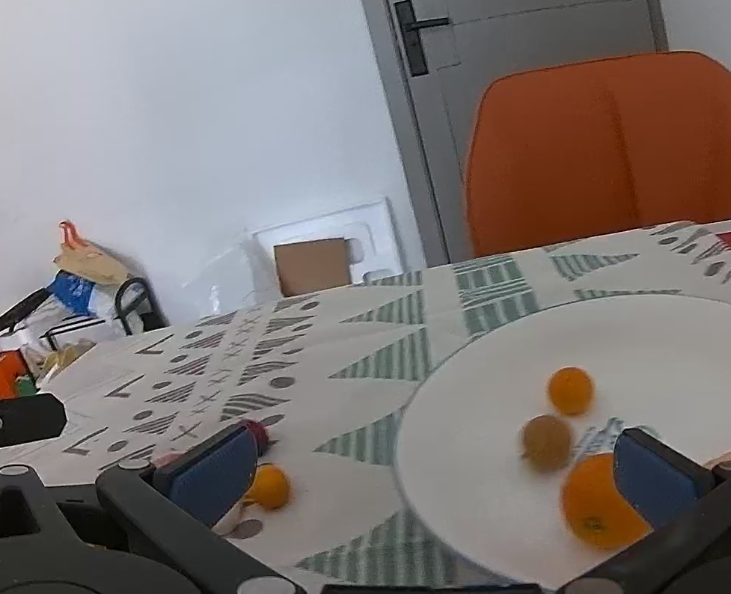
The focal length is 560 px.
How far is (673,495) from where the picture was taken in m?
0.09

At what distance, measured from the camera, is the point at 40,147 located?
177.9cm

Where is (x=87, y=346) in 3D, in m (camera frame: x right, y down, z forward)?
(-1.019, 0.177, 1.854)

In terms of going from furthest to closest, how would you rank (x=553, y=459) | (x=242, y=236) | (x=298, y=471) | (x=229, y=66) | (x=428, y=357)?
(x=242, y=236)
(x=229, y=66)
(x=428, y=357)
(x=298, y=471)
(x=553, y=459)

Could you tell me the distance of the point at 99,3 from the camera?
5.099 ft

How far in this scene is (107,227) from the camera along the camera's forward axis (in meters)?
1.87

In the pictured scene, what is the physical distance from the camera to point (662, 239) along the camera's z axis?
44.3 centimetres

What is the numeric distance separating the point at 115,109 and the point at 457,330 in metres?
1.73

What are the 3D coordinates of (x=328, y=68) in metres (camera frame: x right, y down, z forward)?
(-0.122, -0.679, 1.573)

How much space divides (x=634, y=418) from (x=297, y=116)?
1560mm

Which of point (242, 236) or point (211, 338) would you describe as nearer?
point (211, 338)

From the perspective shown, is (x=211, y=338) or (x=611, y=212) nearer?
(x=211, y=338)

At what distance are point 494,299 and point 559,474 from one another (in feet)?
0.66

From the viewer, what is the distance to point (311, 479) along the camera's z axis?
291mm

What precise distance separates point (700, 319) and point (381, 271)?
151.8 centimetres

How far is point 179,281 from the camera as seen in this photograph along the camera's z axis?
1909 mm

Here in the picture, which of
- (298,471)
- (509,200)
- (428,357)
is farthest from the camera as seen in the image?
(509,200)

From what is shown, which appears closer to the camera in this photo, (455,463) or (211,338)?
(455,463)

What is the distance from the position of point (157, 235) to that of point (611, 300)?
179.8 cm

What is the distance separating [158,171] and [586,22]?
4.713 feet

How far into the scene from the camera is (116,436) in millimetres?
388

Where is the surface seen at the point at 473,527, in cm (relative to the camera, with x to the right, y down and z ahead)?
(4.0, 8.9, 20.1)

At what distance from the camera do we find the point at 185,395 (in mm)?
425
